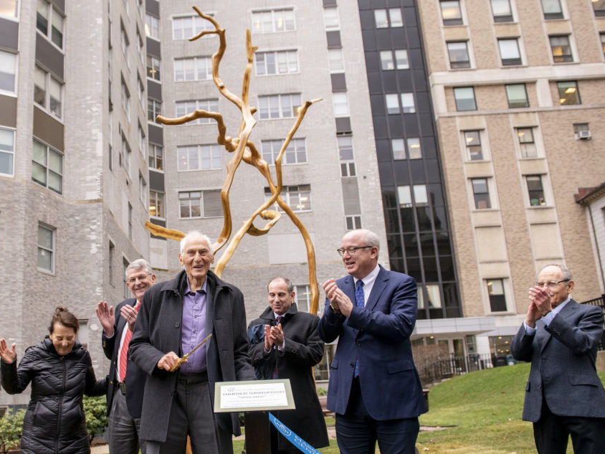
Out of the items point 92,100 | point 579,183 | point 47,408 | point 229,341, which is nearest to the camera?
point 229,341

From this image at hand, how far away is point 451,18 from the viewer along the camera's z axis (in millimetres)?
44725

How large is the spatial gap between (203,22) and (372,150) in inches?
624

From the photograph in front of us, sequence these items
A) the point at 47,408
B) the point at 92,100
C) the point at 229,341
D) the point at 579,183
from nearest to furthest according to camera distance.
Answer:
the point at 229,341, the point at 47,408, the point at 92,100, the point at 579,183

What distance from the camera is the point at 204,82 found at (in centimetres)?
4196

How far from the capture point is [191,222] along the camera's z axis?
129 ft

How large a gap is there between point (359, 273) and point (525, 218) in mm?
38397

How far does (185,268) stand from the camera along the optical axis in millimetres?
5064

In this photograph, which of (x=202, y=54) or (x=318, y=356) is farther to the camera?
(x=202, y=54)

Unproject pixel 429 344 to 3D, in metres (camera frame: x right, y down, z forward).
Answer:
(8.45, 7.82, 39.43)

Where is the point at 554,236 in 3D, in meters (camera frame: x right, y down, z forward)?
(17.01, 0.63, 40.37)

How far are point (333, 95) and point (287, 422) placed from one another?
1483 inches

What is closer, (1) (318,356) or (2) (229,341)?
(2) (229,341)

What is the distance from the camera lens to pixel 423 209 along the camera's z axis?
4156 centimetres

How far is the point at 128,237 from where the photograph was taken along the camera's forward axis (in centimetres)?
2929

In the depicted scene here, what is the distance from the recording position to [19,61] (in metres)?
22.3

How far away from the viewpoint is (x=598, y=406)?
5.04 m

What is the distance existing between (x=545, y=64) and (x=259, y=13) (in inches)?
839

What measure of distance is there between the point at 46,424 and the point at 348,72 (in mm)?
39583

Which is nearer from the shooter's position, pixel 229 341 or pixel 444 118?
pixel 229 341

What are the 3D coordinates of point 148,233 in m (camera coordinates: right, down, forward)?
(-9.60, 0.40, 36.17)

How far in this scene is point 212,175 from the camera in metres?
40.3

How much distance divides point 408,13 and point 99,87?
93.0 feet
